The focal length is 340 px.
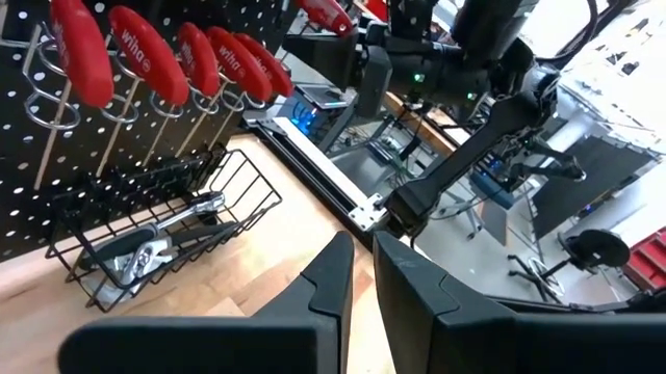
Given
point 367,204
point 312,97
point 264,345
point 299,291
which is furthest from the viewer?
point 312,97

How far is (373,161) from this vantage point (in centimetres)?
323.5

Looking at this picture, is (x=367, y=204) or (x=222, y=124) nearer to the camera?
(x=222, y=124)

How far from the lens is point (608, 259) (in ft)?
10.495

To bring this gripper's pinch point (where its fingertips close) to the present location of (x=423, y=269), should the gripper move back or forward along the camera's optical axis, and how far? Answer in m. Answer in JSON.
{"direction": "back", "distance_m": 0.033}

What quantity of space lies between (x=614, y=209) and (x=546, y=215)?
809mm

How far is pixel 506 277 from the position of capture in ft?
11.310

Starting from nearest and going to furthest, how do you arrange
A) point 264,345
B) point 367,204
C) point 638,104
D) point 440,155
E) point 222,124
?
point 264,345 → point 222,124 → point 367,204 → point 440,155 → point 638,104

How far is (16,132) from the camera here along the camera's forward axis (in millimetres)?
220

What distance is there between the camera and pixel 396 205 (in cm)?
65.1

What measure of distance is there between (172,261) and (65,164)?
0.441ft

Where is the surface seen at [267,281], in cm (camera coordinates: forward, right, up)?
(48.5, -9.7, -13.1)

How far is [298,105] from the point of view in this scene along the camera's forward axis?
222.8 cm

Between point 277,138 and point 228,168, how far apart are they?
210 millimetres

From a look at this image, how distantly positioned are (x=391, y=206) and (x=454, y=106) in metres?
0.325

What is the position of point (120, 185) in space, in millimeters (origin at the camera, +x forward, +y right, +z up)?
(343, -221, 5)

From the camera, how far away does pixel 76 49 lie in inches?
6.09

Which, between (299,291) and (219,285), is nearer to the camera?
(299,291)

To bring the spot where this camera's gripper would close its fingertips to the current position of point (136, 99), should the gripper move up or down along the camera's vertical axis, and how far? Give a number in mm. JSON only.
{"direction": "up", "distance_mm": 95}

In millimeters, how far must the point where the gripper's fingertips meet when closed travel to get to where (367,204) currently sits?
692

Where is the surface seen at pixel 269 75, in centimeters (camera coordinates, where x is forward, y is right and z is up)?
(29.7, -5.8, 10.1)

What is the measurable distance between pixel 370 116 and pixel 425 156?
3.579 m

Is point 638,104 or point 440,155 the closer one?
point 440,155

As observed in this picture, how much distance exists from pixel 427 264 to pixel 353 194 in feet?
2.436

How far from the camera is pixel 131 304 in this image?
13.81 inches

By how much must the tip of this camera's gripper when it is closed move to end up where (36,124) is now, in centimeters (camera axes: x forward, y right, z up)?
(11.8, -21.3, 6.4)

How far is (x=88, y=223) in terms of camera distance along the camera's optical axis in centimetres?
35.0
